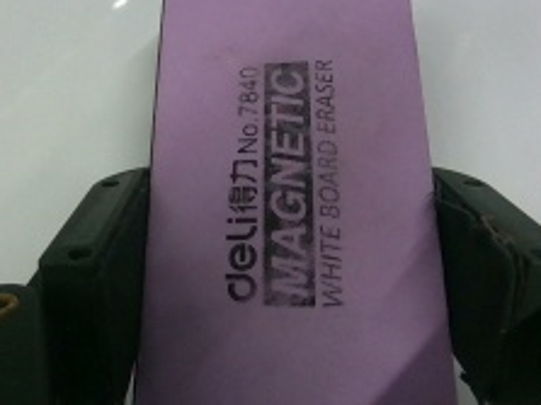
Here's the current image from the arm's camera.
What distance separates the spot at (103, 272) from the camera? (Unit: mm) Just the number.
68
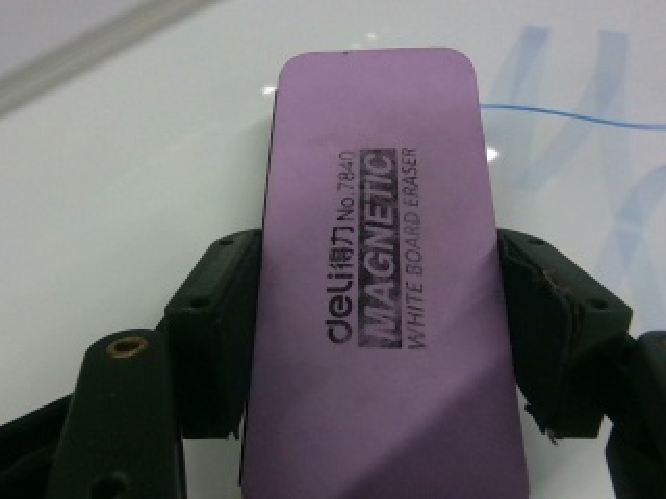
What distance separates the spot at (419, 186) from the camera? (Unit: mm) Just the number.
90
